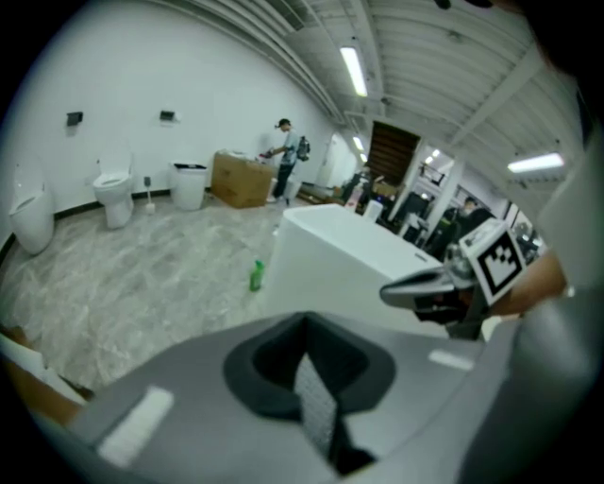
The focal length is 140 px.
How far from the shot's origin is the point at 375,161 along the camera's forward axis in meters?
3.86

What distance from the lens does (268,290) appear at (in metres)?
0.64

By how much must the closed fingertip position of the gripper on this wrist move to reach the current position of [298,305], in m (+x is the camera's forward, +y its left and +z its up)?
(0.449, 0.022, -0.211)

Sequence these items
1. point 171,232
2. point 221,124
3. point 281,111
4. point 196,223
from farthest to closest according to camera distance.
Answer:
point 281,111, point 221,124, point 196,223, point 171,232

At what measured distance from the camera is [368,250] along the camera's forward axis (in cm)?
93.6

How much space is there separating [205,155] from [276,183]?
48.21 inches

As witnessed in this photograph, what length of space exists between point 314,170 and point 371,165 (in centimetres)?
189.3

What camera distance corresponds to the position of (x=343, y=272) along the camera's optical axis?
0.42 metres

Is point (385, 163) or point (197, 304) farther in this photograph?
point (385, 163)

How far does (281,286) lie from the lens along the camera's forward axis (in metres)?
0.58

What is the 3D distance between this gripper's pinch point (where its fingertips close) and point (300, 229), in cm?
36.3

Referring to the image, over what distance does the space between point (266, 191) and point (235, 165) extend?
1.967 ft

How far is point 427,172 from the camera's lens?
562.6 centimetres

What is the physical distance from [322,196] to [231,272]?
3293 mm

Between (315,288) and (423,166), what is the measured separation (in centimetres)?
914.2

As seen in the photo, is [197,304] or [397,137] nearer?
[197,304]

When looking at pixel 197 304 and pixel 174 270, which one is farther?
pixel 174 270

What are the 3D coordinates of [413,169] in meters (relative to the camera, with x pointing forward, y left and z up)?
(2.716, -2.716, 1.759)

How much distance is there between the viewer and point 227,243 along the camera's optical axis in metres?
1.13

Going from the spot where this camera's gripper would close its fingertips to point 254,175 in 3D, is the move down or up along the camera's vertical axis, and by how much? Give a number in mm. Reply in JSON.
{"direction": "up", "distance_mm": 922}

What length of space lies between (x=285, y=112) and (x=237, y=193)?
6.872 feet

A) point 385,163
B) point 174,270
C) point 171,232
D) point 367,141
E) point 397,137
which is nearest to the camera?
point 174,270

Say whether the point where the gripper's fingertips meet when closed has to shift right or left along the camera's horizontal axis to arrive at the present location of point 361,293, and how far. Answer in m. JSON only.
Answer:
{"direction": "right", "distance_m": 0.177}

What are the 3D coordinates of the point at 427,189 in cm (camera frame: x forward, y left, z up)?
(592.1, -669.2, 281.2)

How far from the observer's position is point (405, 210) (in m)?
3.01

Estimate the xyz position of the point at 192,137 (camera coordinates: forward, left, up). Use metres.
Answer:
(1.363, 1.457, 1.396)

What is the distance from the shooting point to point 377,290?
14.92 inches
